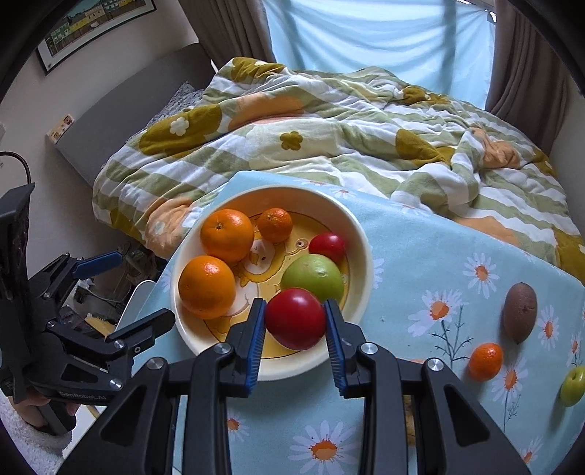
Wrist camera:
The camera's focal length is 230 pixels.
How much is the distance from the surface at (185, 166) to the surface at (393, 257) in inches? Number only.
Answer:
26.7
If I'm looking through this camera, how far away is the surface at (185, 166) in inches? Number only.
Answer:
25.0
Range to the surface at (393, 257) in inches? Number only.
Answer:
8.6
